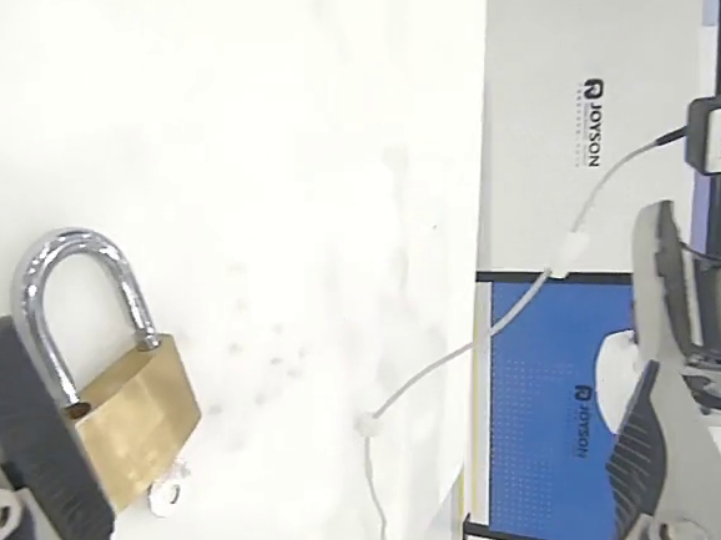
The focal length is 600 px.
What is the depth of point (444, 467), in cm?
59.6
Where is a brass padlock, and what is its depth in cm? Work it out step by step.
Pixel: (137, 417)
Edge pixels: (43, 238), (168, 469)
Span in pixels = √((168 − 43)² + (469 − 238)²) = 263 px
Physical span ≈ 7.7 cm
Depth = focal length × physical span ÷ span in pixels = 600 × 7.7 ÷ 263 = 17.6 cm
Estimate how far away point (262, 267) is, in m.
0.24
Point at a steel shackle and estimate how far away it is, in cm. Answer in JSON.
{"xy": [65, 243], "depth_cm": 15.1}
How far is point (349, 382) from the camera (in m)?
0.34
